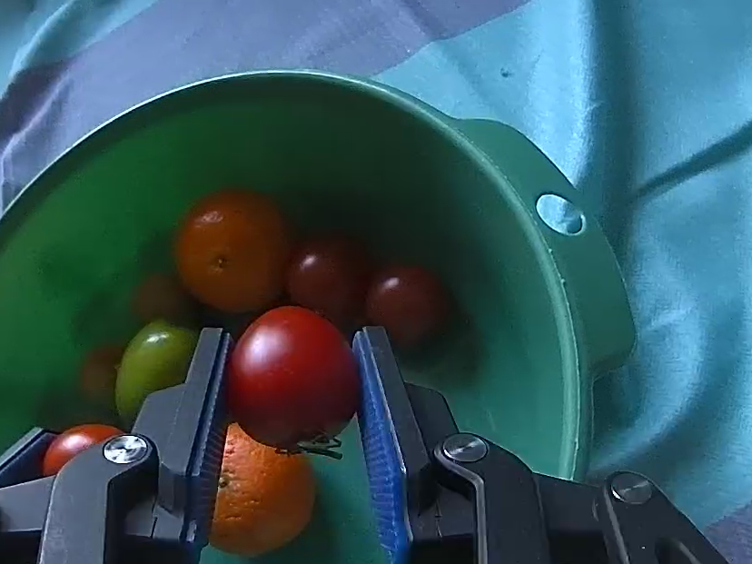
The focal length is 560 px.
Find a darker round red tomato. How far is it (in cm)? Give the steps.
Pixel: (405, 300)
Edge pixels: (375, 277), (439, 329)
Size in the image = √((439 − 375)² + (329 − 277)²) = 82 px
Actual size ≈ 2.6 cm
Distance = focal length × actual size / size in the image = 560 × 2.6 / 82 = 17.8 cm
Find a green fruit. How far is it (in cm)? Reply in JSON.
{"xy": [158, 357], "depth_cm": 18.1}
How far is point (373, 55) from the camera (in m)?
0.26
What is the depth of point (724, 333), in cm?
13.9
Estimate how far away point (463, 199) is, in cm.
13.4
